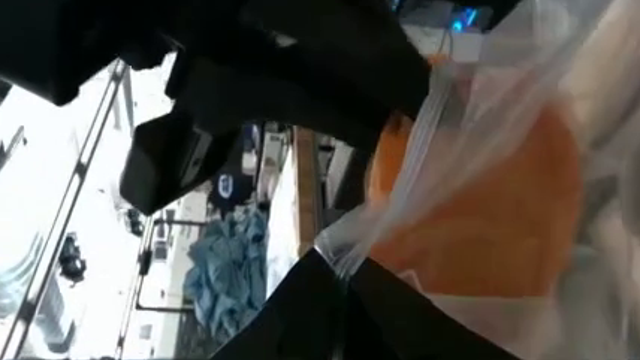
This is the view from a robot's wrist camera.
Question: If I'm looking through this camera, how far away is the spot at <162, 247> (feet)? Return JSON.
Answer: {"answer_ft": 14.4}

Question: What distance separates the spot at <138, 333> from the camera (feet)? Return JSON.
Answer: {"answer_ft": 13.5}

Question: Report the depth value at the spot at <313, 106>. Report lengths in feet. Return JSON.
Answer: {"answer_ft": 0.5}

Question: How far is the spot at <419, 9> from where the picture was taken (feet)? Return JSON.
Answer: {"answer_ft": 8.0}

Question: Tell me the distance from the camera to the spot at <80, 336>. Report lengths in feet. Return JSON.
Answer: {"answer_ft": 13.3}

Question: Estimate how far from the lens the spot at <195, 79> is. Report lengths in feet. Return JSON.
Answer: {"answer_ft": 0.5}

Question: Let me know the depth of the spot at <382, 120>. Report lengths in feet. Return JSON.
Answer: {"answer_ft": 0.5}

